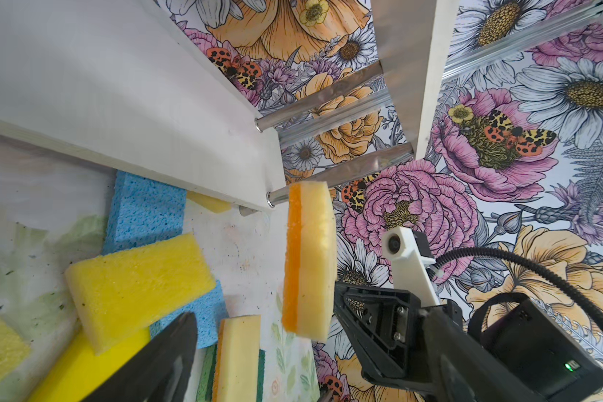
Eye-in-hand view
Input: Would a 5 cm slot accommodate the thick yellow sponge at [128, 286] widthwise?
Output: No.
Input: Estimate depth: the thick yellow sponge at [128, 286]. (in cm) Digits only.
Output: 21.6
